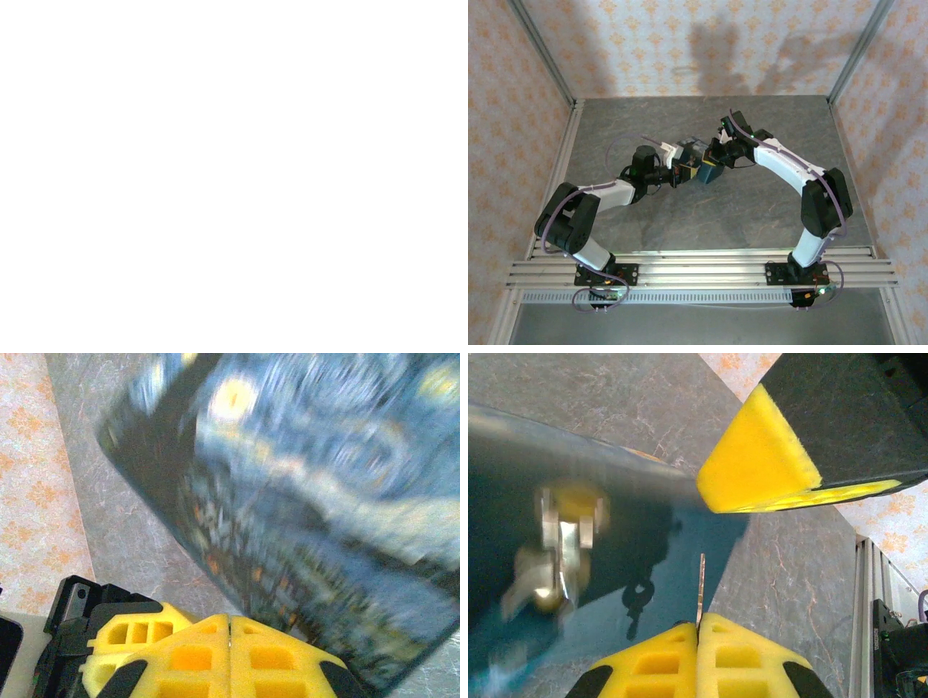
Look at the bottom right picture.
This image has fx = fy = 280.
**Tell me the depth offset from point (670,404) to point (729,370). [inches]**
about 9.2 in

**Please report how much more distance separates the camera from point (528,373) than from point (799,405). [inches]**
about 8.0 in

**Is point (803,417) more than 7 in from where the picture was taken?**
no

